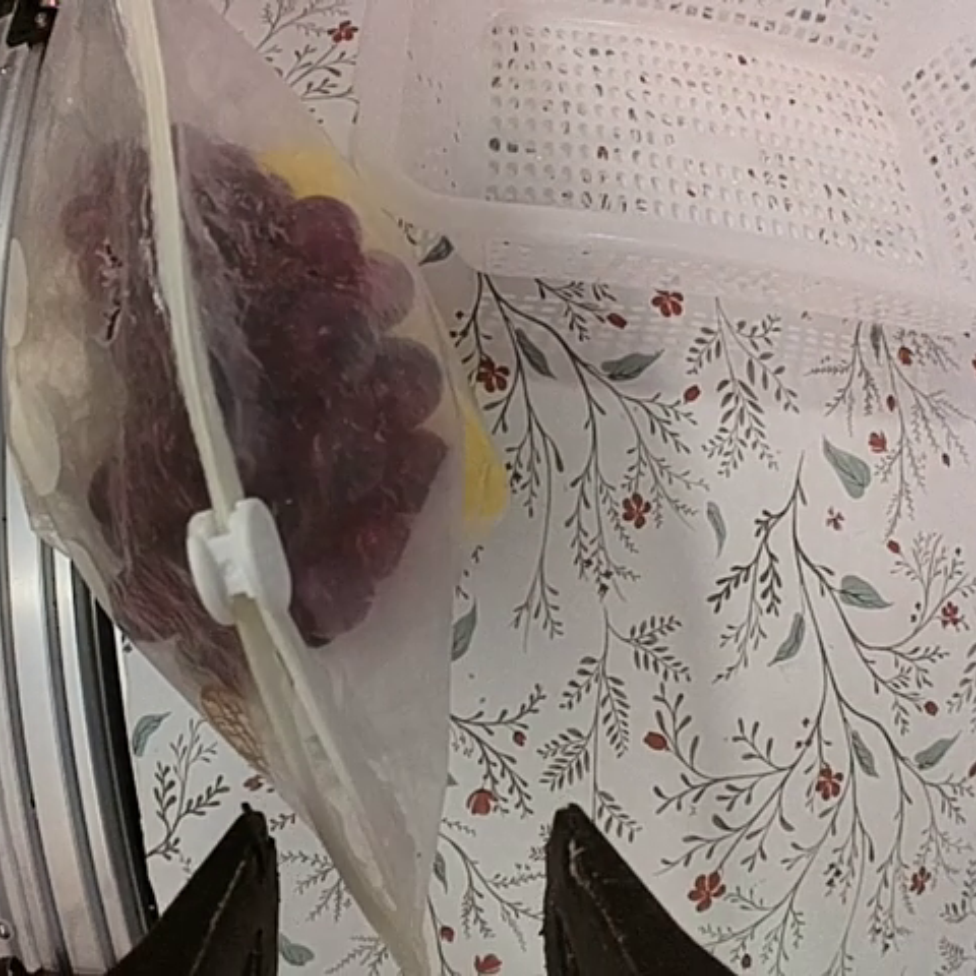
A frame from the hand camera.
Question: left or right of the jaws: the white basket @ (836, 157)
Tell me briefly.
Answer: Right, that's it.

Question: How far ahead of your fingertips is the white basket, counting only the way the gripper faces? Tell me briefly.
Answer: 30.4 cm in the pointing direction.

Question: Up or down, in the image from the gripper's camera, to point the fingers at the white basket? Tell me briefly.
Answer: Go up to aim at the white basket.

